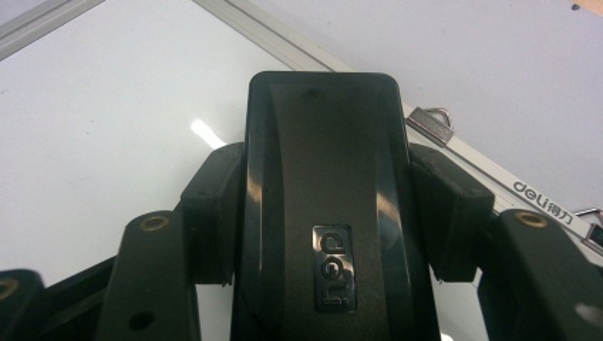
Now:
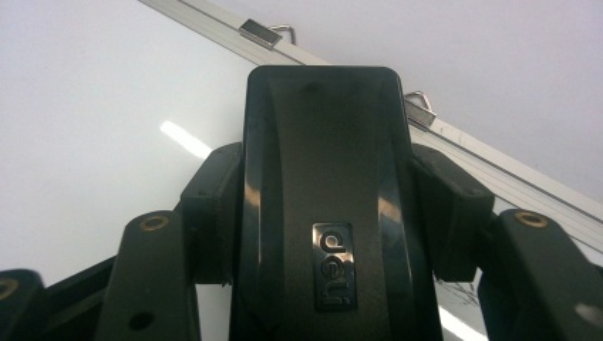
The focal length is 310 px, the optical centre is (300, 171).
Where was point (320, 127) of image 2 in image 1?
moved
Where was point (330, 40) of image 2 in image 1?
[488, 131]
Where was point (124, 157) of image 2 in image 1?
hidden
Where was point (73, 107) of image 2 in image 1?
hidden
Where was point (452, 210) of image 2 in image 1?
on the gripper
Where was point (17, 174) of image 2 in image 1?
hidden
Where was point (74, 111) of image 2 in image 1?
hidden
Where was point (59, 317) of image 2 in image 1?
on the gripper
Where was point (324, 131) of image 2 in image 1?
moved
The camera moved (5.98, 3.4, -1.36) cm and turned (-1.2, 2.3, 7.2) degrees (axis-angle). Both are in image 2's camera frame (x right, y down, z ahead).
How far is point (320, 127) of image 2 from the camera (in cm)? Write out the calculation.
In image 1: it moved, so can't triangulate
Estimated depth ~ 9.2 cm
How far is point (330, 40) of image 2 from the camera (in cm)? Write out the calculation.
In image 1: (488, 131)
Lens distortion: small
Corrected for the turn = (488, 131) rotated by (1.2, -2.3, -7.2) degrees = (465, 103)
Parallax in x = 465 - 330 = 135 px
Pixels from centre = 465 - 300 = 165 px
Depth = (focal length * move right - pixels from centre * move ahead) / parallax = (310 * 5.98 - 165 * (-1.36)) / 135 = (1853.8 - (-224.4)) / 135 = 2078.2 / 135 = 15.4 cm
